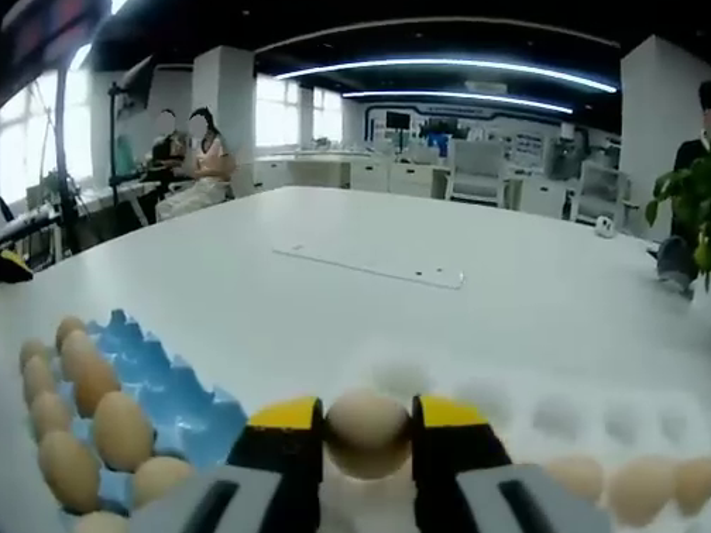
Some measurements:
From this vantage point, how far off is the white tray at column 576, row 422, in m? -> Maybe 0.149m.
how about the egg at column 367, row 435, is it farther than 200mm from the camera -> no
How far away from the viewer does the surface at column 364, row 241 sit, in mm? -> Approximately 519mm.
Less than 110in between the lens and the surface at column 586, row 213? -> yes
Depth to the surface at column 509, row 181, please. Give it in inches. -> I'd estimate 87.5in.
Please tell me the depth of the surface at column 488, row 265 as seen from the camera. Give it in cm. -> I'd estimate 42.1cm.
